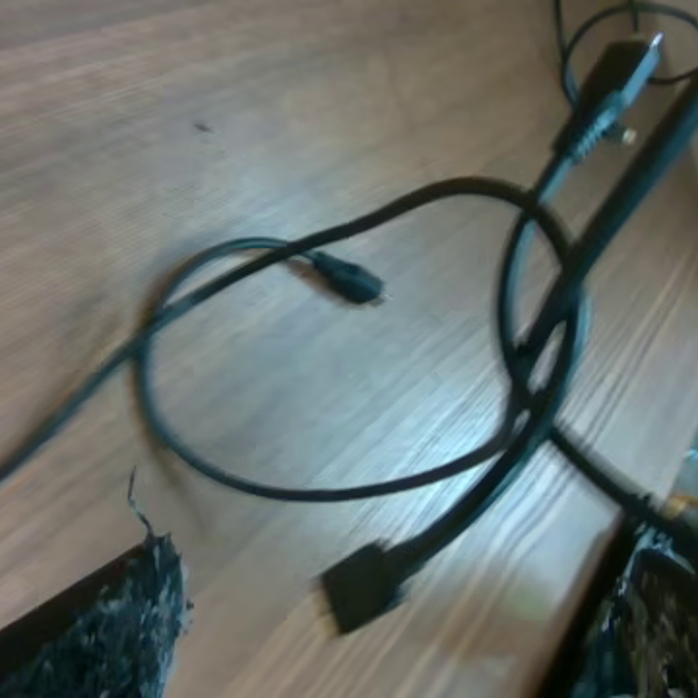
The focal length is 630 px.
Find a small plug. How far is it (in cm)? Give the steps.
Pixel: (353, 282)
Endpoints: (312, 255), (379, 300)
Apparent size = √((379 - 312)² + (300 - 255)²) = 81 px
Physical size ≈ 4.7 cm
Distance = focal length × physical size / apparent size = 630 × 4.7 / 81 = 36.6 cm
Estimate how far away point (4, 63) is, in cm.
24.5
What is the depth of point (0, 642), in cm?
6.1
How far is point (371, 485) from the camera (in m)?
0.366
